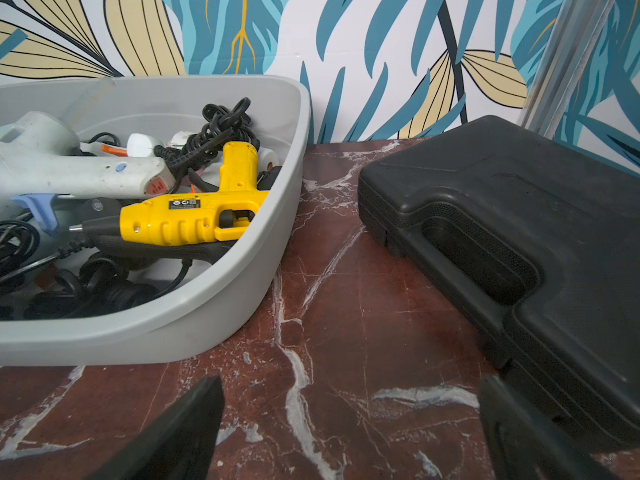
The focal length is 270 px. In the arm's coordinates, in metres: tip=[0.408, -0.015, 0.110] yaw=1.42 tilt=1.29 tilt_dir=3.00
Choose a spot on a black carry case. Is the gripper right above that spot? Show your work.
Black carry case: at (591, 267)
Where the gripper would land: (354, 454)
Offset right in the image ~ 0.143 m
Offset up in the image ~ 0.072 m
Image right, in the arm's axes = (cos(yaw), sin(yaw)) = (cos(1.42), sin(1.42)) = (0.150, 0.989)
Image up, in the arm's axes = (-sin(yaw), cos(yaw)) = (-0.989, 0.150)
Move = offset right * image right + offset up * image up = 0.143 * (0.150, 0.989) + 0.072 * (-0.989, 0.150) = (-0.050, 0.152) m
Target = tip + move = (0.408, -0.015) + (-0.050, 0.152) = (0.358, 0.137) m
Length of the move = sqrt((-0.050)**2 + 0.152**2) = 0.160 m
Lined up (within 0.02 m)? 0.160 >= 0.02, so no
